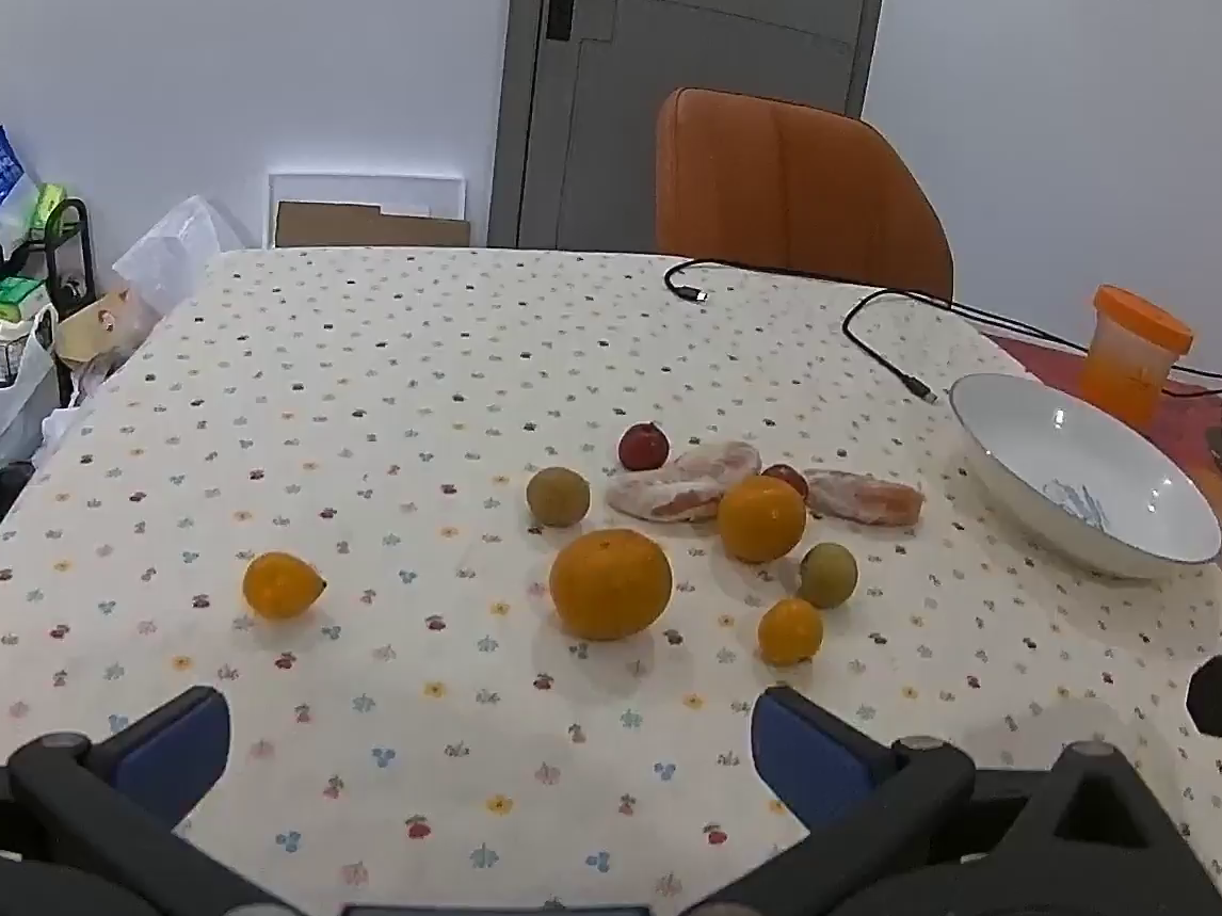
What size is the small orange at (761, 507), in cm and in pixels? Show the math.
Actual size ≈ 3.7 cm
Edges: (761, 476), (761, 563)
Size in the image = 563 − 476 = 87 px
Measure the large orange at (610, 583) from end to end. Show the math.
Actual size ≈ 4.3 cm
Edges: (554, 602), (669, 564)
Size in the image = √((669 − 554)² + (602 − 564)²) = 121 px
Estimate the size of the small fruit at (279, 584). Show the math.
Actual size ≈ 2.6 cm
Edges: (254, 559), (305, 610)
Size in the image = √((305 − 254)² + (610 − 559)²) = 72 px
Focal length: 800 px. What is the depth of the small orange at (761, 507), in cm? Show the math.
Distance from the camera = focal length × actual size ÷ size in the image = 800 × 3.7 ÷ 87 = 34.0 cm
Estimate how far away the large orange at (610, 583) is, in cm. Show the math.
Distance from the camera = focal length × actual size ÷ size in the image = 800 × 4.3 ÷ 121 = 28.4 cm
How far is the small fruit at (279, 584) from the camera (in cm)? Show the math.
Distance from the camera = focal length × actual size ÷ size in the image = 800 × 2.6 ÷ 72 = 28.9 cm
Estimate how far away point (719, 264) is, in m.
0.679
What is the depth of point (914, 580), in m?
0.329
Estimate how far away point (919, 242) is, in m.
0.848
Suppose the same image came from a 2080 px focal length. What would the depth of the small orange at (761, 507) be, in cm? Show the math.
Distance from the camera = focal length × actual size ÷ size in the image = 2080 × 3.7 ÷ 87 = 88.5 cm
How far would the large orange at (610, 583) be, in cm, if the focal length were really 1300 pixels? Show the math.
Distance from the camera = focal length × actual size ÷ size in the image = 1300 × 4.3 ÷ 121 = 46.2 cm
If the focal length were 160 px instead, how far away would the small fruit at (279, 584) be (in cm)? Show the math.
Distance from the camera = focal length × actual size ÷ size in the image = 160 × 2.6 ÷ 72 = 5.8 cm
